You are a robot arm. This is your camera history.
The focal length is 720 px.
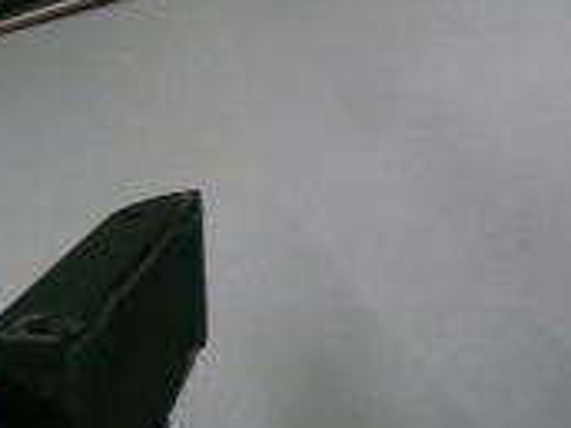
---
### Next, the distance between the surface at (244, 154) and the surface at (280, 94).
About 2.0 centimetres

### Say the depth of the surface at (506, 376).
About 12.4 centimetres

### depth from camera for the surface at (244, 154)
About 17.0 centimetres

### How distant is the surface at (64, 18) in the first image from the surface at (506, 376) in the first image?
About 16.4 centimetres

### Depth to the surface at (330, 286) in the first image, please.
About 14.4 centimetres

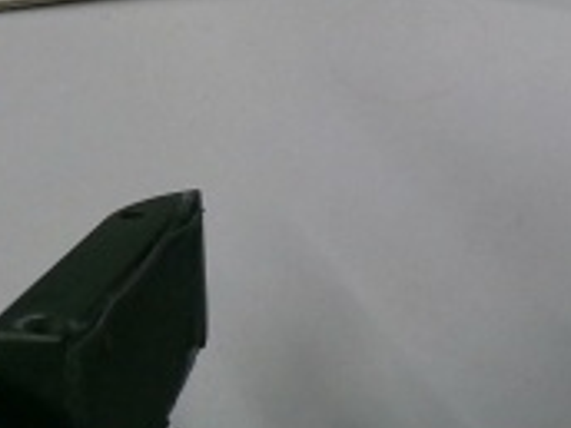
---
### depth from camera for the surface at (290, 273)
About 14.1 centimetres

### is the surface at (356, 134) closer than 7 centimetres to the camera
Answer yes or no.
No

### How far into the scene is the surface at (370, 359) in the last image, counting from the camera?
About 12.7 centimetres

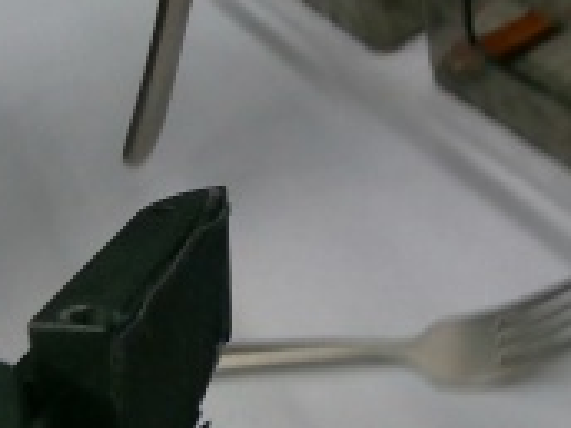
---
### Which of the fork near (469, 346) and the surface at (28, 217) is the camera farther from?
The surface at (28, 217)

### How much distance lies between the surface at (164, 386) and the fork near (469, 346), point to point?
About 15.1 centimetres

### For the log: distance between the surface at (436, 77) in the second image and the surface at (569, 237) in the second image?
About 5.1 centimetres

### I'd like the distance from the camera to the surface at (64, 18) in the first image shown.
About 21.9 centimetres

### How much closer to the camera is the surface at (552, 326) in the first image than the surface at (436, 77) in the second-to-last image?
3.4 centimetres

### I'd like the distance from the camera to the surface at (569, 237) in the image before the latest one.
About 13.2 centimetres

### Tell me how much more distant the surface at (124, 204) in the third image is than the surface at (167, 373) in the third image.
About 22.4 centimetres

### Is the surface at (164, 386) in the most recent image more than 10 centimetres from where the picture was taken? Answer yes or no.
No

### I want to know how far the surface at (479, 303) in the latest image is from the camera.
About 21.7 centimetres

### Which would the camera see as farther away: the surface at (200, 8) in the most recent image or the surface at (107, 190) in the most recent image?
The surface at (200, 8) in the most recent image

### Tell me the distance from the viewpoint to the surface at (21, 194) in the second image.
About 16.8 centimetres

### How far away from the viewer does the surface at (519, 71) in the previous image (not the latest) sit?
About 15.8 centimetres

